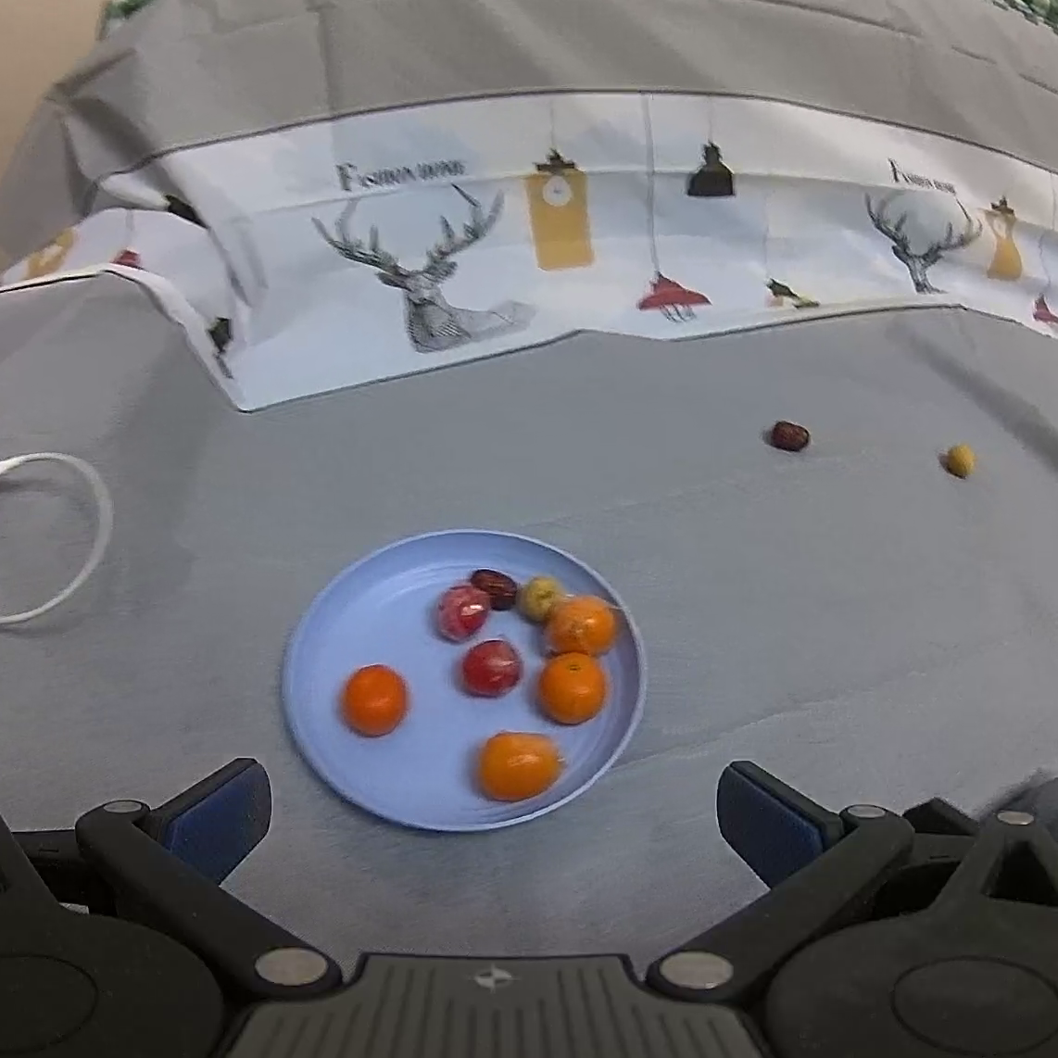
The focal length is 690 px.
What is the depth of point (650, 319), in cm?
63.6
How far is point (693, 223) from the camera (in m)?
0.64
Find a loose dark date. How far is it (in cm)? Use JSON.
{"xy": [790, 436], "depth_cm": 50.8}
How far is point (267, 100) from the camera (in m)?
0.51
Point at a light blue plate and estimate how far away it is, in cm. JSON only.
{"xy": [334, 668], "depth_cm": 38.8}
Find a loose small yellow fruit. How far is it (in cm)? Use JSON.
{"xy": [957, 461], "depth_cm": 49.1}
